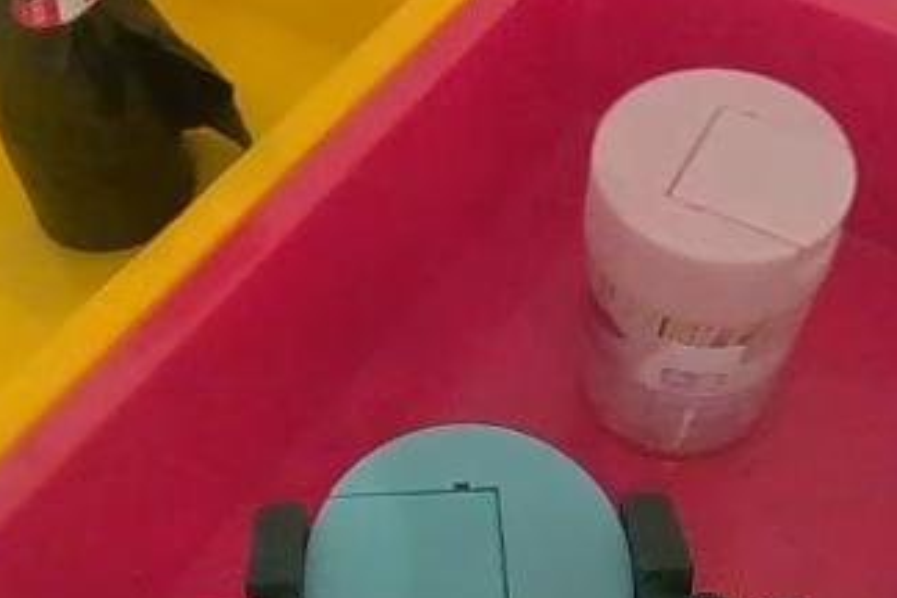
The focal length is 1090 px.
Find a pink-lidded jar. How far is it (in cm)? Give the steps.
Location: (723, 173)
Endpoints: (584, 222), (813, 298)
Size in the image = √((813 − 584)² + (298 − 222)²) = 241 px
Actual size ≈ 4.6 cm
Distance = focal length × actual size / size in the image = 1090 × 4.6 / 241 = 20.8 cm
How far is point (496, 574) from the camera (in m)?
0.158
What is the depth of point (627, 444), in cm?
26.1
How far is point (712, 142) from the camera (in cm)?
20.8
